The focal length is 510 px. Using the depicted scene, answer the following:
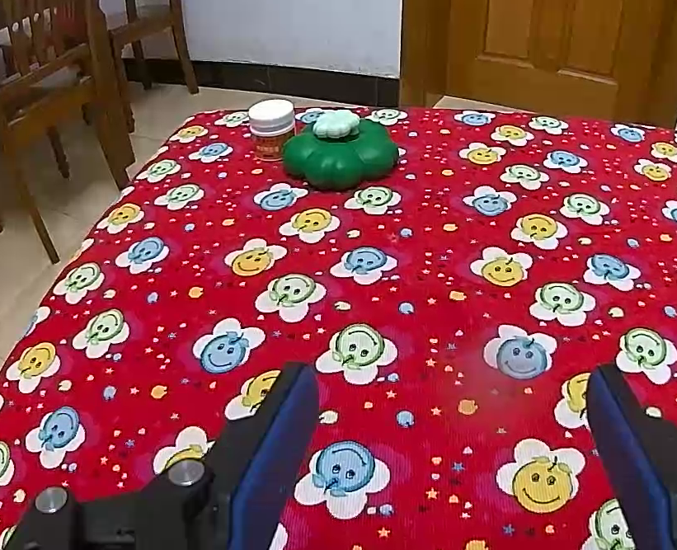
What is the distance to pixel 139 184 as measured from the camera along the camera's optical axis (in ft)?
1.386

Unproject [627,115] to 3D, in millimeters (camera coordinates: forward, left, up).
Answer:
(1551, -1029, 582)

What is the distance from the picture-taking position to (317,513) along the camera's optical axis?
0.654 feet

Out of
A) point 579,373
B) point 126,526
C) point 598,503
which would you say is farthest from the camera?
point 579,373

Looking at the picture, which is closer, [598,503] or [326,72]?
[598,503]

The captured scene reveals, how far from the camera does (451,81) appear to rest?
1.832 meters

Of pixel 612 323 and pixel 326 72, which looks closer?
pixel 612 323

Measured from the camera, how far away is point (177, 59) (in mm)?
2086

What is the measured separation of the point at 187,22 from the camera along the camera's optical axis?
1968 mm

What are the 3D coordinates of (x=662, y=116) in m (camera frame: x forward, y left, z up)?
(1.338, -1.031, 0.515)

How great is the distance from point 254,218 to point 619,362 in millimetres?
263

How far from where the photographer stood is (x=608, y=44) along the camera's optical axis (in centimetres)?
144.2

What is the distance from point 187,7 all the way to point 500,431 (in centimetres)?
221.8

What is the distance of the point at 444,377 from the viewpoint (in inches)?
9.68

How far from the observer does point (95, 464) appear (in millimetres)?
223

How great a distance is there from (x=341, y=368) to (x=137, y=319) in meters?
0.134

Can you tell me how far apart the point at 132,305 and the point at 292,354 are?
117 millimetres

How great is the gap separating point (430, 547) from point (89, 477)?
16.5 cm

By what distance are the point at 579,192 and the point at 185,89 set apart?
2.145 m

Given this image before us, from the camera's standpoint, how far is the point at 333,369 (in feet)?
0.853

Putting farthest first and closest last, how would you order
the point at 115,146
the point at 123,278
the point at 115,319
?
1. the point at 115,146
2. the point at 123,278
3. the point at 115,319

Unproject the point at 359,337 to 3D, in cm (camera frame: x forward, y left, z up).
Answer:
(27.3, -1.1, -3.4)

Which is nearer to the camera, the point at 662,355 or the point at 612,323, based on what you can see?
the point at 662,355
